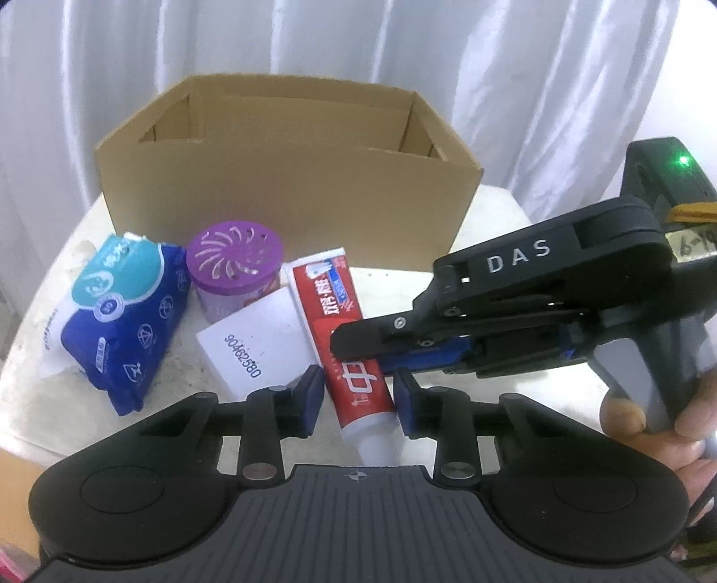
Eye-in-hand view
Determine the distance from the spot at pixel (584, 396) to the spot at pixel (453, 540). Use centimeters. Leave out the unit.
27.7

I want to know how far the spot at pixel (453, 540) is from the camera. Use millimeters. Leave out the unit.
43

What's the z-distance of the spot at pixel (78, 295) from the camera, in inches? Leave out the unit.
6.2

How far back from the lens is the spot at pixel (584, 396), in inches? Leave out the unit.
9.4

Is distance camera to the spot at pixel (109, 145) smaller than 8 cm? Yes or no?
No

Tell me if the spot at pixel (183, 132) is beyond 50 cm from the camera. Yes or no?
No

